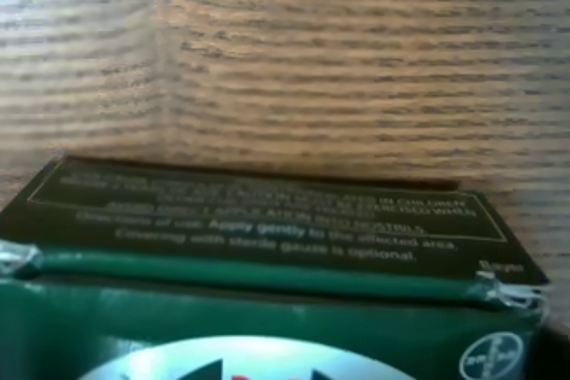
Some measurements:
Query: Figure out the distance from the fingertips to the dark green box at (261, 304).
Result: Something like 4.2 cm.
